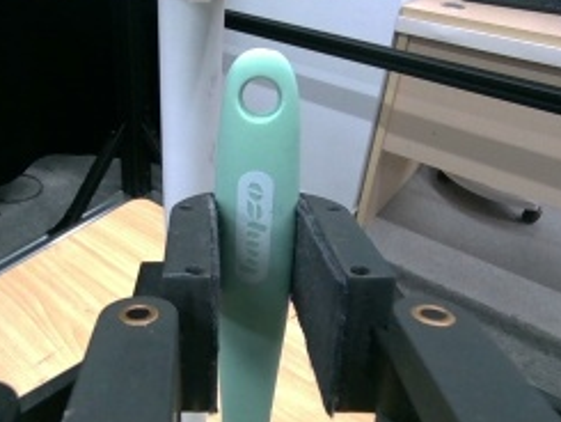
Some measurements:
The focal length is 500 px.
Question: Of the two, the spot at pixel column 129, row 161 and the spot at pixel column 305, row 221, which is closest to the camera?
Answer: The spot at pixel column 305, row 221.

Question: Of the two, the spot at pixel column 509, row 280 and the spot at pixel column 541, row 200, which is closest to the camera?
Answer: The spot at pixel column 541, row 200.

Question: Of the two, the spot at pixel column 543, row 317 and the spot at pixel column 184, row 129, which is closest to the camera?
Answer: The spot at pixel column 184, row 129.

